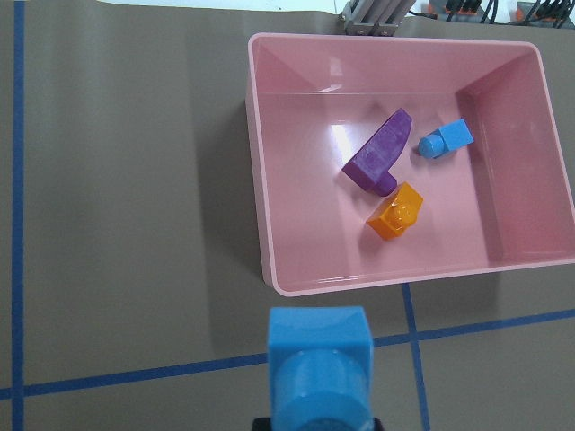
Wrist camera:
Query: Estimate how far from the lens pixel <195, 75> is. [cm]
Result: about 47.3 cm
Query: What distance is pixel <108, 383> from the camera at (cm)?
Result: about 39.6 cm
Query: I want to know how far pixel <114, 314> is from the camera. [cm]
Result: about 40.8 cm
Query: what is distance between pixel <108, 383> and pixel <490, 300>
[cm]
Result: about 43.2 cm
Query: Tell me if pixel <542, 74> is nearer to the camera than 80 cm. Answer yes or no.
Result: yes
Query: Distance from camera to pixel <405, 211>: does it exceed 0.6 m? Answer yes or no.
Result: no
